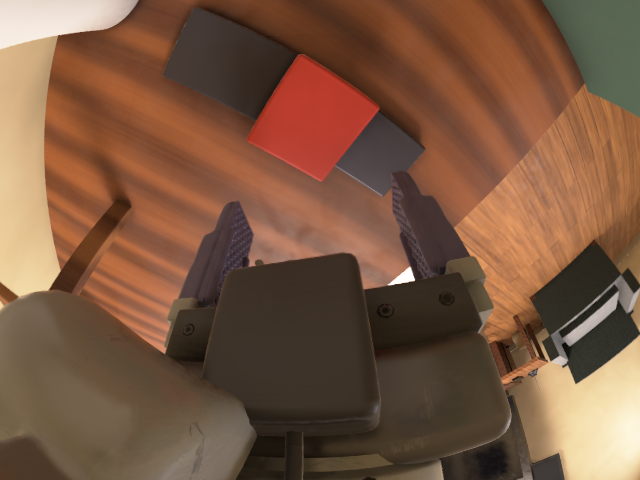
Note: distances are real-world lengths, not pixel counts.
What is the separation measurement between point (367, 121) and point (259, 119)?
0.056m

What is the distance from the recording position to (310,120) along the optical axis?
12.5 centimetres

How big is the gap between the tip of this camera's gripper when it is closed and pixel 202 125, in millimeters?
101

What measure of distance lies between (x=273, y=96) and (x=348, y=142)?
0.152ft

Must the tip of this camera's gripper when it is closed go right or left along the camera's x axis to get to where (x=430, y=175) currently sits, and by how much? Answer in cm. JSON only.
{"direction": "right", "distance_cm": 9.0}

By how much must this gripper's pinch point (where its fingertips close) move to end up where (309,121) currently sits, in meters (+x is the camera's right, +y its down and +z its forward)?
(-0.004, -0.039, -0.032)

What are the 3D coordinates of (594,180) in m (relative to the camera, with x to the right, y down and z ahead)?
(1.927, -0.418, 1.077)

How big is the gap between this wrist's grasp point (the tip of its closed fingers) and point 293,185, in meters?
0.048

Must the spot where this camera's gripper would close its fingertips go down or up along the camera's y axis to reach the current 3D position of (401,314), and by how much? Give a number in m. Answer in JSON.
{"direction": "down", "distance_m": 0.041}

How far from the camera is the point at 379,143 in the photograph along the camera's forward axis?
6.44 inches

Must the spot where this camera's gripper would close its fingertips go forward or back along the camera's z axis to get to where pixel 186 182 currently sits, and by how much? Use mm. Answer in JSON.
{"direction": "forward", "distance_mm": 32}

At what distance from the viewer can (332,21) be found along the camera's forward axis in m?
0.120

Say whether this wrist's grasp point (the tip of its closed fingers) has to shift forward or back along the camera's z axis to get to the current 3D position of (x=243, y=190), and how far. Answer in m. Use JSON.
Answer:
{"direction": "forward", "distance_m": 0.040}

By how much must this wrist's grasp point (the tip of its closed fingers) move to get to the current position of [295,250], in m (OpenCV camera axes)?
(-0.021, 0.031, 0.084)

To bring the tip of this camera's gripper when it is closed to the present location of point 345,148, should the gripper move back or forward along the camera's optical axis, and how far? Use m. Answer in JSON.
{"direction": "back", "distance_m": 0.021}

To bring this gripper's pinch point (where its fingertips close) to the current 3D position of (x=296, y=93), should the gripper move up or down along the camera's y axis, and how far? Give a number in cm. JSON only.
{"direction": "up", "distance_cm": 5.1}

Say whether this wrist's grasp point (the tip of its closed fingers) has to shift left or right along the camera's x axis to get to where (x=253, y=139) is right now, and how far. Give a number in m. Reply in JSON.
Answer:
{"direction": "left", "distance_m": 0.034}

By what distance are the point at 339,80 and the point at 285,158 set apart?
0.051m

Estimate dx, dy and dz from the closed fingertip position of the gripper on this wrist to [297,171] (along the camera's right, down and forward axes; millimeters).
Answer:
(-15, -29, 32)

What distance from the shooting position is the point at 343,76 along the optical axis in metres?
0.144
